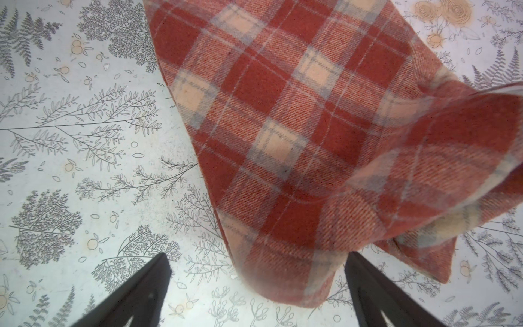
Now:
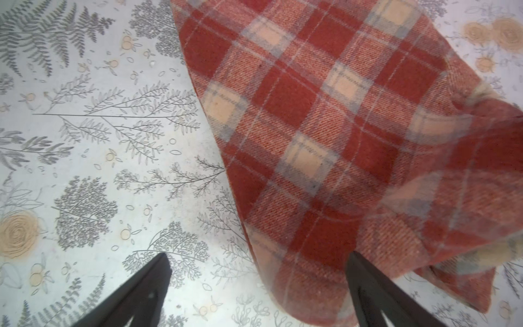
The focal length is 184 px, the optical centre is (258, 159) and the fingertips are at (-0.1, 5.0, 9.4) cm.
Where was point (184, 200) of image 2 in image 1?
[151, 202]
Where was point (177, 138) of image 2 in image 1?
[139, 141]
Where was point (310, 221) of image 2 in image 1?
[281, 205]
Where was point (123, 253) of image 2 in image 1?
[92, 263]
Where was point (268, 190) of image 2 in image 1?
[241, 176]
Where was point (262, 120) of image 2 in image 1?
[233, 106]
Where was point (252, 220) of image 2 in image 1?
[225, 206]
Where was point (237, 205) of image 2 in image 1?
[210, 193]
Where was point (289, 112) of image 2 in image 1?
[258, 99]
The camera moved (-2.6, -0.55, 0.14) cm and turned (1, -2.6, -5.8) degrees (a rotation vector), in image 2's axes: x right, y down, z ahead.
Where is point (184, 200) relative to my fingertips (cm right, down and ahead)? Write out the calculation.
Match in image 1: (151, 202)
Lens distortion: small
Without the rotation = (151, 202) rotated by (-1, 2.6, 5.8) degrees = (158, 194)
Disparity in x = 158 − 184 = -26 px
Pixels from centre = 158 − 258 = -100 px
Depth = (focal length × move right − pixels from centre × move ahead) / disparity = (184 × (-2.6) − (-100) × 0.14) / (-26) = (-478.4 − (-14)) / (-26) = -464.4 / (-26) = 17.9 cm
Right of the camera ≈ -7.2 cm
Down from the camera ≈ 3.7 cm
Offset = (right, down, depth) − fingertips = (-7.2, 3.7, 17.9) − (-0.1, 5.0, 9.4) = (-7.1, -1.3, 8.5) cm
Between the fingers? no
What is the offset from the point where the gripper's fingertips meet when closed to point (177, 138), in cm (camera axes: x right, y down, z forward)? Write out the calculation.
Match in image 1: (139, 141)
Lens distortion: small
Without the rotation = (139, 141) rotated by (-1, 2.6, 5.8) degrees = (153, 134)
Disparity in x = 153 − 177 = -24 px
Pixels from centre = 153 − 258 = -105 px
Depth = (focal length × move right − pixels from centre × move ahead) / disparity = (184 × (-2.6) − (-105) × 0.14) / (-24) = (-478.4 − (-14.7)) / (-24) = -463.7 / (-24) = 19.3 cm
Right of the camera ≈ -8.5 cm
Down from the camera ≈ -2.0 cm
Offset = (right, down, depth) − fingertips = (-8.5, -2.0, 19.3) − (-0.1, 5.0, 9.4) = (-8.4, -7.0, 9.9) cm
Between the fingers? no
